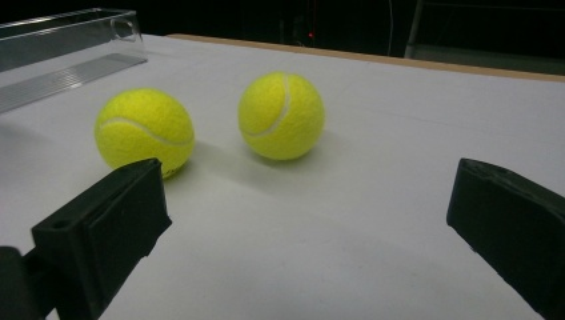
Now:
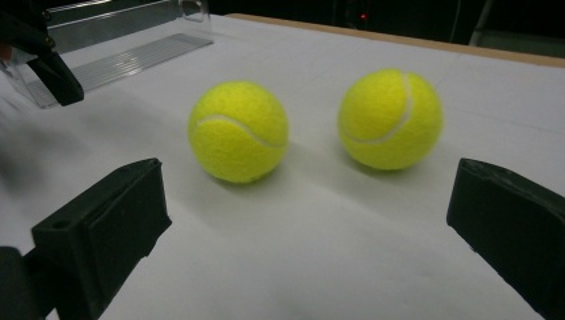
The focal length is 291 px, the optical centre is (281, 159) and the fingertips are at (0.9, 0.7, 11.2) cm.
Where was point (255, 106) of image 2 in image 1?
[152, 108]
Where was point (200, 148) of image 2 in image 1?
[104, 149]
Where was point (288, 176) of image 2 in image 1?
[198, 172]
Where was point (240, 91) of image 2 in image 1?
[139, 96]
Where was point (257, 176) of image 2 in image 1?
[165, 173]
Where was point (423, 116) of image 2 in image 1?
[300, 109]
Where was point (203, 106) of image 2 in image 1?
[105, 110]
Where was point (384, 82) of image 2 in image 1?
[268, 82]
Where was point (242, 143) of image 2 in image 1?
[141, 141]
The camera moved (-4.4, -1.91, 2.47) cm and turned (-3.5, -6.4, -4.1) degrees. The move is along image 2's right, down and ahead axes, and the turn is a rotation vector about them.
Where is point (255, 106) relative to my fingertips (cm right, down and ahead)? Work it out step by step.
In image 1: (152, 108)
Lens distortion: small
With the camera's turn undone = (152, 108) rotated by (3.5, 6.4, 4.1) degrees = (192, 84)
Disparity in x = 192 - 255 = -63 px
Pixels from centre = 192 - 281 = -89 px
Depth = (focal length × move right - pixels from centre × move ahead) / disparity = (291 × (-4.4) - (-89) × 2.47) / (-63) = (-1280.4 - (-219.83)) / (-63) = -1060.57 / (-63) = 16.8 cm
Right of the camera = (x - centre x) × depth / focal length = (255 - 281) × 16.8 / 291 = -1.5 cm
Down from the camera = (y - centre y) × depth / focal length = (106 - 159) × 16.8 / 291 = -3.1 cm
From the fingertips = (right, down, depth) - fingertips = (-1.5, -3.1, 16.8) - (0.9, 0.7, 11.2) = (-2.4, -3.8, 5.6) cm
Between the fingers? no
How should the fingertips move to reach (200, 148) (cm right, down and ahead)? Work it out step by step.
In image 1: (104, 149)
Lens distortion: small
With the camera's turn undone = (104, 149) rotated by (3.5, 6.4, 4.1) degrees = (147, 121)
Disparity in x = 147 - 200 = -53 px
Pixels from centre = 147 - 281 = -134 px
Depth = (focal length × move right - pixels from centre × move ahead) / disparity = (291 × (-4.4) - (-134) × 2.47) / (-53) = (-1280.4 - (-330.98)) / (-53) = -949.42 / (-53) = 17.9 cm
Right of the camera = (x - centre x) × depth / focal length = (200 - 281) × 17.9 / 291 = -5.0 cm
Down from the camera = (y - centre y) × depth / focal length = (148 - 159) × 17.9 / 291 = -0.7 cm
From the fingertips = (right, down, depth) - fingertips = (-5.0, -0.7, 17.9) - (0.9, 0.7, 11.2) = (-5.9, -1.4, 6.7) cm
Between the fingers? no
